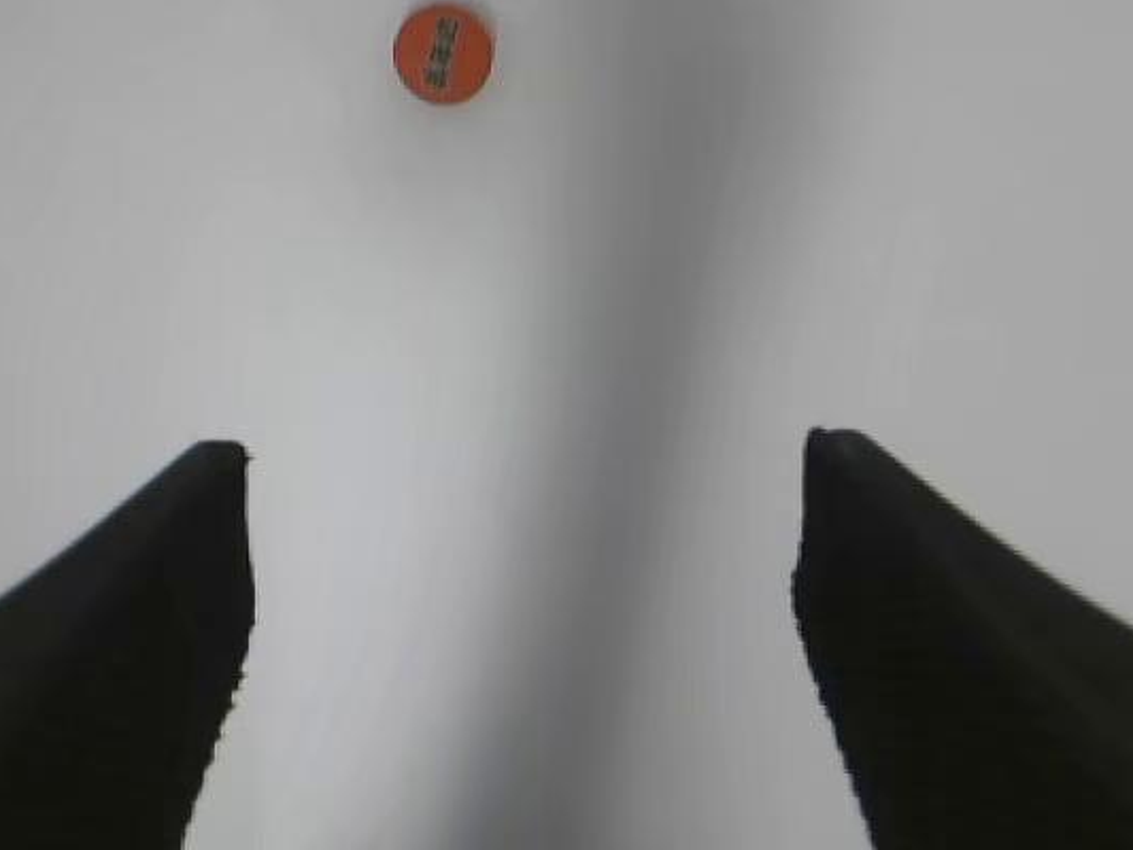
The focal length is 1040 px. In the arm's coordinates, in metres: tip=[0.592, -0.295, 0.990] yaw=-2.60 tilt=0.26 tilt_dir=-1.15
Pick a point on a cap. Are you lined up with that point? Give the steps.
Cap: pixel (443, 54)
Where the gripper would land: (498, 268)
Gap right in the picture ≈ -0.016 m
Gap up in the picture ≈ 0.065 m
Picture right, in the arm's axes = (cos(yaw), sin(yaw)) = (cos(-2.60), sin(-2.60)) = (-0.857, -0.516)
Picture up, in the arm's axes = (-sin(yaw), cos(yaw)) = (0.516, -0.857)
Move = gap right × picture right + gap up × picture up = -0.016 × (-0.857, -0.516) + 0.065 × (0.516, -0.857) = (0.047, -0.047) m
Target = tip + move = (0.592, -0.295) + (0.047, -0.047) = (0.639, -0.342) m
Length of the move = √(0.047² + (-0.047)²) = 0.066 m
Lined up (within 0.02 m)? 0.066 ≥ 0.02, so no
